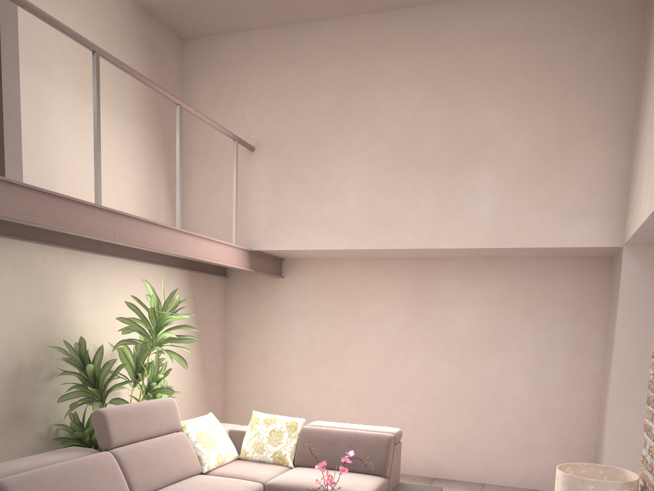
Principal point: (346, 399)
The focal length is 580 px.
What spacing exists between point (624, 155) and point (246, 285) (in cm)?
389

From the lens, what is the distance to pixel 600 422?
5262 millimetres

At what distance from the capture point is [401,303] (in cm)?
595

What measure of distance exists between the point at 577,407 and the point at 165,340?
3780 millimetres

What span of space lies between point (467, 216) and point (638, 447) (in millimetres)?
2386

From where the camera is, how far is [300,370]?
6.40m

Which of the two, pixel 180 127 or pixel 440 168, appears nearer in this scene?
pixel 180 127

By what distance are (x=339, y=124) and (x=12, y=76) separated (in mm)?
2594

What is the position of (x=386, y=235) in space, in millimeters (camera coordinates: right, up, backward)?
(357, 1490, -5242)

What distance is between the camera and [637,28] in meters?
4.45

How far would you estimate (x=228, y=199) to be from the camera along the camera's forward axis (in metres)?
5.71

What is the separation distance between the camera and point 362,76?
5.16m

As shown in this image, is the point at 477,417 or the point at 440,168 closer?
the point at 440,168

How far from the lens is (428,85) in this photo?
16.4ft

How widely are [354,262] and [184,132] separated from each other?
2124 mm

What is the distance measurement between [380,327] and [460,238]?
1354mm

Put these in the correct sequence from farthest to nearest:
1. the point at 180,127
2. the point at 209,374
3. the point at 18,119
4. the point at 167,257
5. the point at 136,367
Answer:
the point at 209,374, the point at 167,257, the point at 136,367, the point at 180,127, the point at 18,119

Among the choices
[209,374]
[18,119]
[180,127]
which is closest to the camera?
[18,119]

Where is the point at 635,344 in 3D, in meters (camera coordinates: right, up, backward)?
(2.30, 0.44, -4.61)

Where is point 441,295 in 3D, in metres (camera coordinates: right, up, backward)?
(0.95, 1.05, -5.81)

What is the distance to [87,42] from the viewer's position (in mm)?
3534

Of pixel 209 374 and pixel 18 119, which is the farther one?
pixel 209 374

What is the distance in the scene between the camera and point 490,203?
16.2 ft
